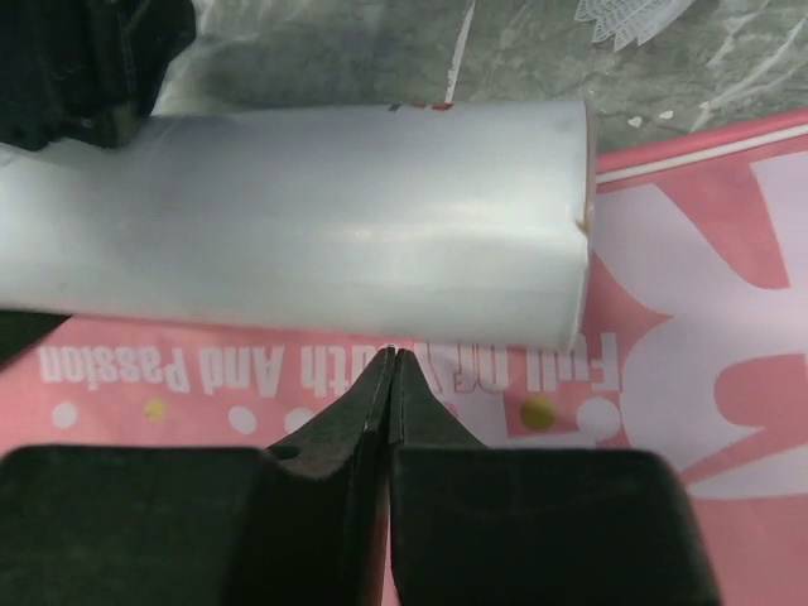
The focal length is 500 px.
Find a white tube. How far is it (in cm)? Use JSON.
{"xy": [402, 221], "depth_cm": 12.5}
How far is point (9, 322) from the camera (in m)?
0.194
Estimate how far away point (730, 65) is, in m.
0.174
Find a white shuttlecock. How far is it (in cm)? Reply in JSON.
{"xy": [626, 19], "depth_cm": 17.9}
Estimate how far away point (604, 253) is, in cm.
16.3
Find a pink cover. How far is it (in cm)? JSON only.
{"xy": [686, 366], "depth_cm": 15.1}
